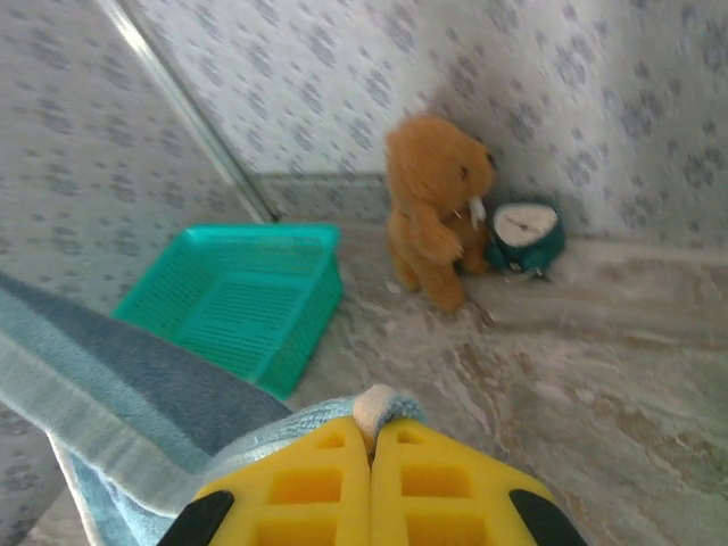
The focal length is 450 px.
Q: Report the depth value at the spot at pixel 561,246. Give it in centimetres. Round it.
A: roughly 56 cm
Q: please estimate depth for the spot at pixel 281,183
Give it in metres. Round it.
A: roughly 0.84 m
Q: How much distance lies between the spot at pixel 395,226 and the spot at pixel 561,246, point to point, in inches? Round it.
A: roughly 8 in
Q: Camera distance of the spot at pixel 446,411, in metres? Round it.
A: roughly 0.49 m
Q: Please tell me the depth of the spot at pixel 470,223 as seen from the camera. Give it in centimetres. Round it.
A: roughly 53 cm
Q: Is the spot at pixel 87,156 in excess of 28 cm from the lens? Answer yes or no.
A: yes
